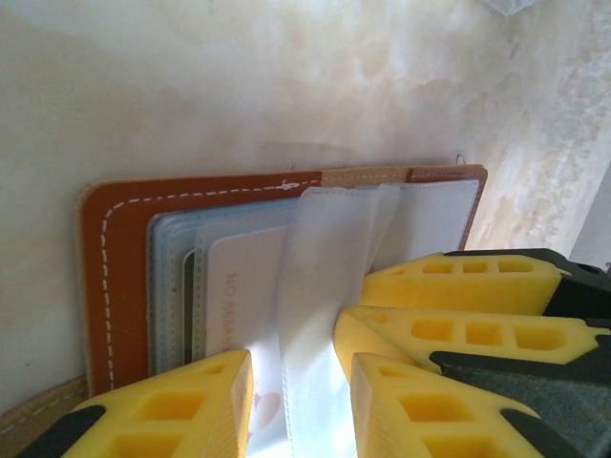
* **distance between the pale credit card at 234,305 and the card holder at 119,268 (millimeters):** 28
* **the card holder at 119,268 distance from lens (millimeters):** 70
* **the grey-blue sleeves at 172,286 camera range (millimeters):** 77
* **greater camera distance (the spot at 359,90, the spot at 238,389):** spot at 359,90
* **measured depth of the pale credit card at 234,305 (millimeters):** 89
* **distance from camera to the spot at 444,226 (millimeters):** 164
